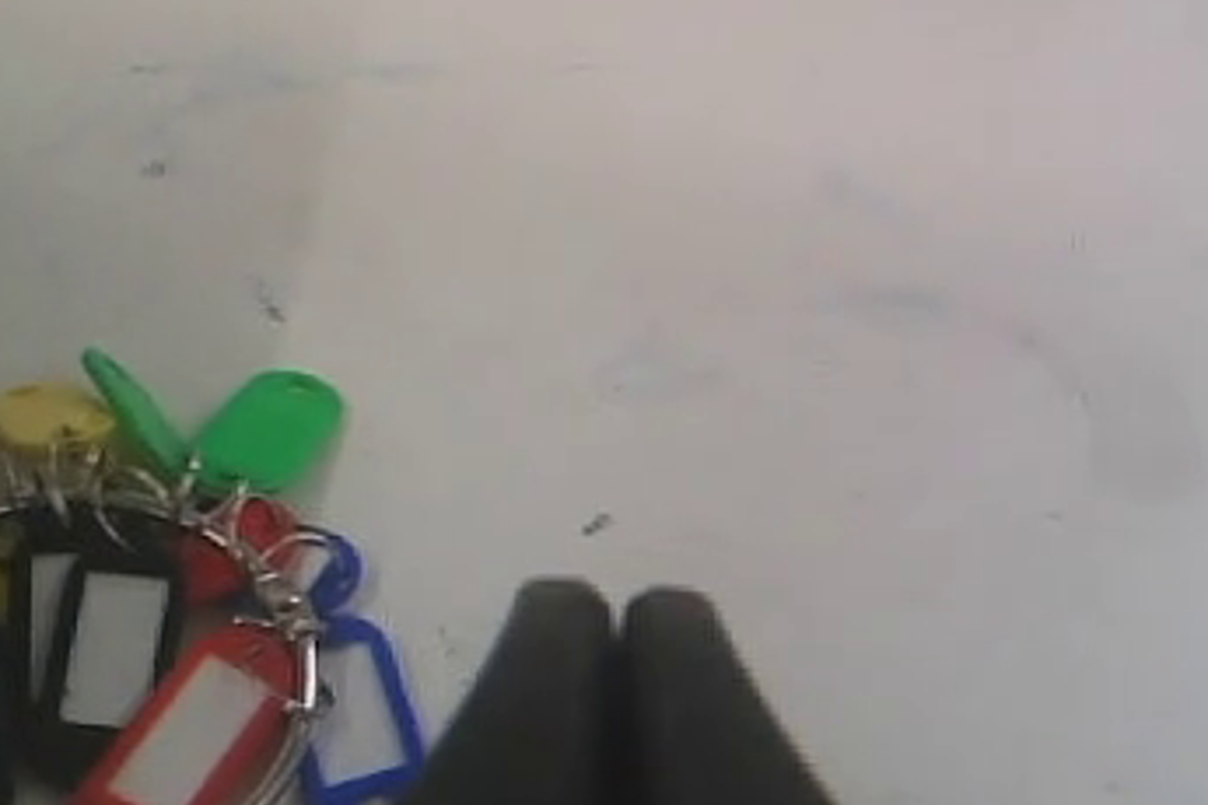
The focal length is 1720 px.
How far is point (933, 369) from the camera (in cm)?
39.7
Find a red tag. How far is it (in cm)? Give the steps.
Location: (194, 743)
Opposite edges: (136, 719), (236, 795)
Apparent size = sqrt((236 - 136)^2 + (795 - 719)^2) = 126 px
Real size ≈ 2.3 cm
Depth = focal length * real size / apparent size = 1720 * 2.3 / 126 = 31.4 cm
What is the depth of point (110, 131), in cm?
47.2
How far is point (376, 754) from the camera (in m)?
0.305
